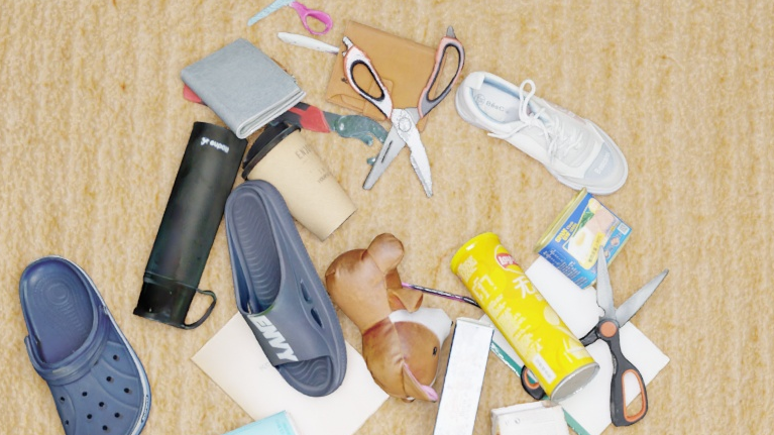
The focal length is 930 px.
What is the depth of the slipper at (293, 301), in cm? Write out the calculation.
Opposite edges: (233, 189), (329, 394)
Actual size across the view ≈ 26.2 cm
Apparent size = √((329 - 233)² + (394 - 189)²) = 226 px
Depth = focal length × actual size / apparent size = 930 × 26.2 / 226 = 107.8 cm
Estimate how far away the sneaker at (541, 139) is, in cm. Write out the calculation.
Opposite edges: (464, 78), (625, 182)
Actual size across the view ≈ 23.8 cm
Apparent size = √((625 - 464)² + (182 - 78)²) = 192 px
Depth = focal length × actual size / apparent size = 930 × 23.8 / 192 = 115.3 cm
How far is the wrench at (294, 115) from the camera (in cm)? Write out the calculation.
Opposite edges: (183, 86), (386, 136)
Actual size across the view ≈ 26.2 cm
Apparent size = √((386 - 183)² + (136 - 86)²) = 209 px
Depth = focal length × actual size / apparent size = 930 × 26.2 / 209 = 116.6 cm
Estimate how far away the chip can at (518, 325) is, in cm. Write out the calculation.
Opposite edges: (466, 243), (579, 389)
Actual size across the view ≈ 21.8 cm
Apparent size = √((579 - 466)² + (389 - 243)²) = 185 px
Depth = focal length × actual size / apparent size = 930 × 21.8 / 185 = 109.6 cm
